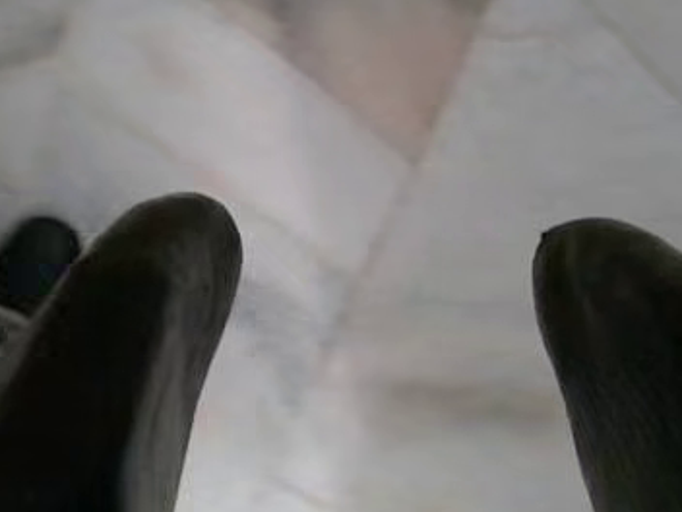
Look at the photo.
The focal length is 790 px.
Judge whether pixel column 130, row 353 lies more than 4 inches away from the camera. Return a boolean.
False
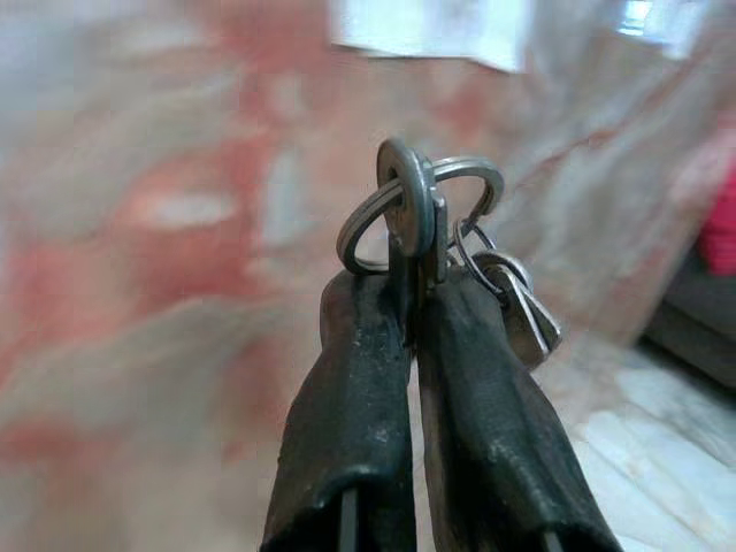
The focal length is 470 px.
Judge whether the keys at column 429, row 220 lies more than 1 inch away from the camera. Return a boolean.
True
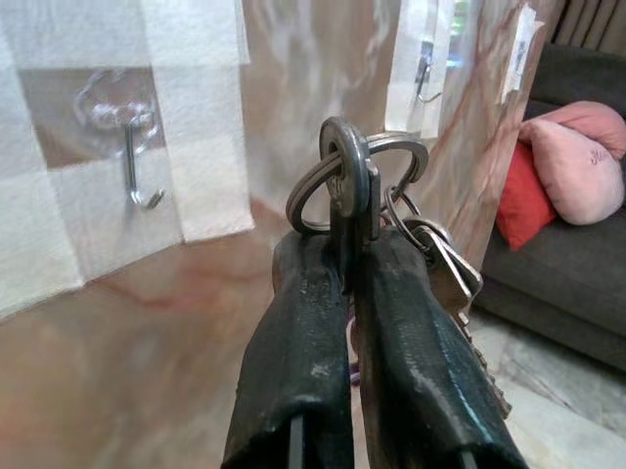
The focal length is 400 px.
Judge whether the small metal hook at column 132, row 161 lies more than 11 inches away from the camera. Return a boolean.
False
